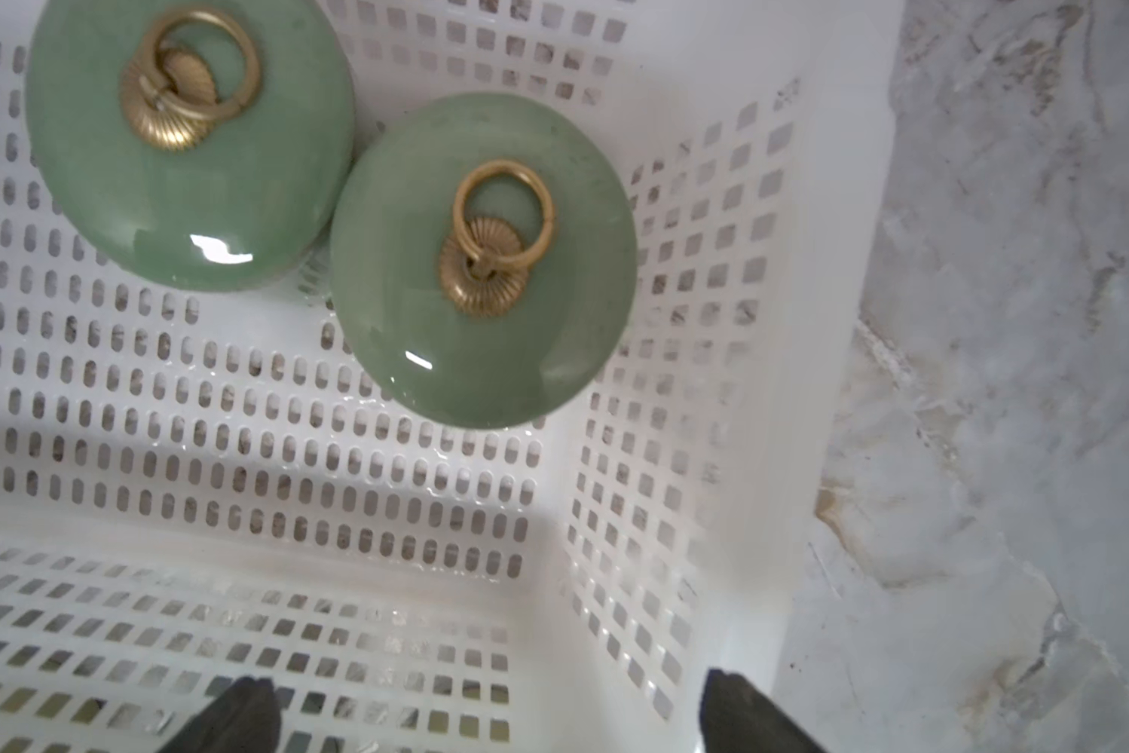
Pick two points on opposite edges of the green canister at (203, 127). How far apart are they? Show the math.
True size ≈ 7.3 cm
Edge pixels: (28, 127), (353, 127)
Size in the image = 353 - 28 = 325 px
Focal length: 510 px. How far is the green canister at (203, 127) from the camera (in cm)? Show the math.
Distance = focal length · true size / size in the image = 510 · 7.3 / 325 = 11.5 cm
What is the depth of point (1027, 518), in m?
0.234
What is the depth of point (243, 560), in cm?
21.7
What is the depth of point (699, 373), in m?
0.148
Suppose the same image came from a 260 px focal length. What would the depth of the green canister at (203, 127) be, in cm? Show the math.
Distance = focal length · true size / size in the image = 260 · 7.3 / 325 = 5.8 cm
